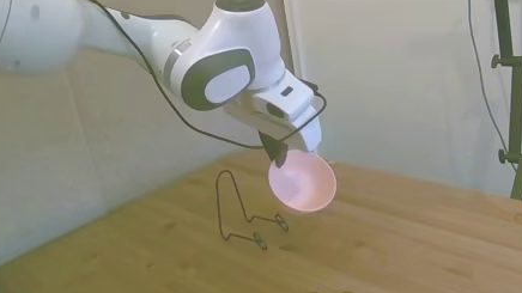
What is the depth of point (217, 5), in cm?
64.6
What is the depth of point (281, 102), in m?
0.712
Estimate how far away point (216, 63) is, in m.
0.619
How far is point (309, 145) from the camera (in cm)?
75.2
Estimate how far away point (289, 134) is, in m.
0.764
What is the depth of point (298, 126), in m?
0.723
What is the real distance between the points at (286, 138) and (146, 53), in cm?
25.4
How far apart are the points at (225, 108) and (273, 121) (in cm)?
11.9
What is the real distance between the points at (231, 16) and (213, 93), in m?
0.107
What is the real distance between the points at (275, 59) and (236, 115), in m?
0.181
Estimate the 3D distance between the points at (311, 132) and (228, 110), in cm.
18.2
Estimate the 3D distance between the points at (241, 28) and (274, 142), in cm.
26.0
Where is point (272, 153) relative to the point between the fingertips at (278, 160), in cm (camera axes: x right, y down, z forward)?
-0.8, -1.7, -2.7
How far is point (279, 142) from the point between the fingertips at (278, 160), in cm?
6.8
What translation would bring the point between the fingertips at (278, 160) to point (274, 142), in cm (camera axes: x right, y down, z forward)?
0.0, -4.0, -5.7
